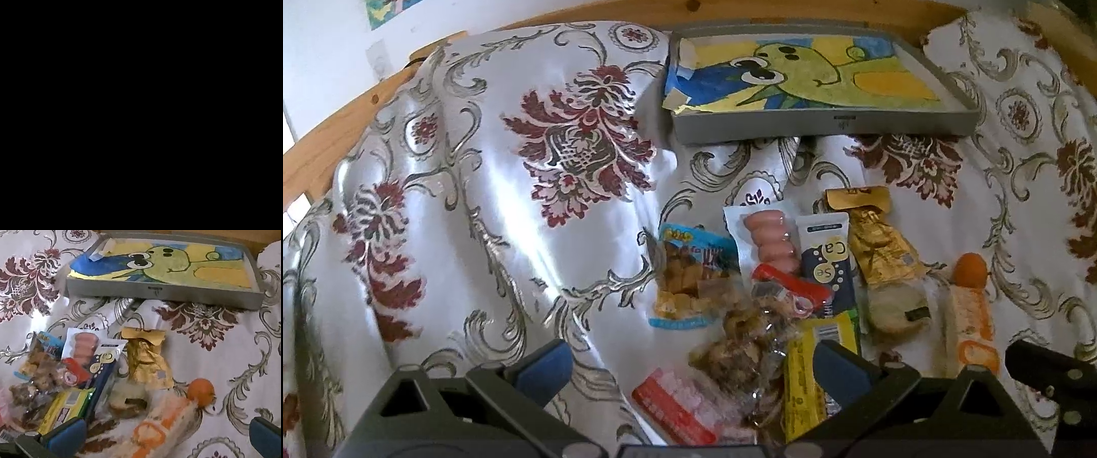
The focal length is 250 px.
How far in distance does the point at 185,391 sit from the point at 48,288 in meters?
0.32

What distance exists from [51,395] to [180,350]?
192 mm

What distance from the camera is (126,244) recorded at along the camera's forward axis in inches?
23.68

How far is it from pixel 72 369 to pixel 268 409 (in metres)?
0.26

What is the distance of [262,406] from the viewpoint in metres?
0.28

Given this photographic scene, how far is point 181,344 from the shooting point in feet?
1.22

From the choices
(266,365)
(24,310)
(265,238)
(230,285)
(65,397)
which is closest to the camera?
(65,397)

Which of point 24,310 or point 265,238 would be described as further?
point 265,238

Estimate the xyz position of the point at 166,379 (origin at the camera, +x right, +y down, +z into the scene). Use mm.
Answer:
(35, 49, 343)

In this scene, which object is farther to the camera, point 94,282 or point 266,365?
point 94,282

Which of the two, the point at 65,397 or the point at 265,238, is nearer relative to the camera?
the point at 65,397

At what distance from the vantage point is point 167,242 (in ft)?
1.94

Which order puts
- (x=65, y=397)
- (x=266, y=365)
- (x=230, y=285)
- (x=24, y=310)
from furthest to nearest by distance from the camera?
(x=230, y=285), (x=24, y=310), (x=266, y=365), (x=65, y=397)

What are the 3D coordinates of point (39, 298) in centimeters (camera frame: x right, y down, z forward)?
(-19.0, -8.5, 43.9)

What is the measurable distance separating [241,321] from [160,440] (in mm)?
244

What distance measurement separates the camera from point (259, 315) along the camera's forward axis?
15.38 inches

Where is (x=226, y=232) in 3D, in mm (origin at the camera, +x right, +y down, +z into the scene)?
(202, -277, 546)

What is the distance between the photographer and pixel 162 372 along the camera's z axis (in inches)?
13.67

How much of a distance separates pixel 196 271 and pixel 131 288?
168mm

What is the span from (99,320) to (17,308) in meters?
0.16

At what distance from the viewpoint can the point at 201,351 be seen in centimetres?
35.7

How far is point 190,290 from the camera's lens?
1.301 ft

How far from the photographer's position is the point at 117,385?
1.044 ft
